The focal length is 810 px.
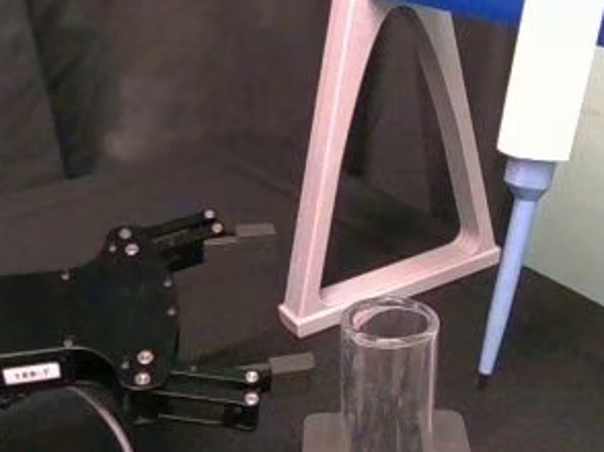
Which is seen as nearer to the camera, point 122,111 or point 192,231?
point 192,231

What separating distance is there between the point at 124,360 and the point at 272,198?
39.1 centimetres

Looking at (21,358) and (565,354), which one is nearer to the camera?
(21,358)

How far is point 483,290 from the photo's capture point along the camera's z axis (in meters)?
0.55

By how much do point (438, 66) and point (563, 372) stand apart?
0.20 meters

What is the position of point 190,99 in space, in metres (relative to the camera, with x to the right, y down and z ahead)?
(-0.112, -0.127, 0.808)

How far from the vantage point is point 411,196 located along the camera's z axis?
954 mm

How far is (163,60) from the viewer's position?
30.56 inches

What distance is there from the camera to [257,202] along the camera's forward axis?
2.287 feet

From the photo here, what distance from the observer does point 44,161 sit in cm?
74.4

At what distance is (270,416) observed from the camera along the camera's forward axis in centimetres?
44.9

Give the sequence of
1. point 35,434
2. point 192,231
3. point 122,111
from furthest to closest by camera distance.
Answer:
1. point 122,111
2. point 35,434
3. point 192,231

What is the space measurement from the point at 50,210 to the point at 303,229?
0.976 feet

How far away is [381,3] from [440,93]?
0.08 meters

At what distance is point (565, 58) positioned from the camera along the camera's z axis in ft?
0.98

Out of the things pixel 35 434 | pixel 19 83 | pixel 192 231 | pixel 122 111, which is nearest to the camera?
pixel 192 231

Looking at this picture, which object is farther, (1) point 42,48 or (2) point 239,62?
(2) point 239,62

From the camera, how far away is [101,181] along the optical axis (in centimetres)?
75.1

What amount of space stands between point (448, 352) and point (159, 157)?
42.0 cm

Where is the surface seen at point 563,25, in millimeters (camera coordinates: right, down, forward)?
(98, -75, 295)

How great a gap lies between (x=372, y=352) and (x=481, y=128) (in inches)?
31.80

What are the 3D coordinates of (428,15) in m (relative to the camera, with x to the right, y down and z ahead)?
(0.075, -0.125, 0.471)

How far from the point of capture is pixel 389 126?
922 millimetres
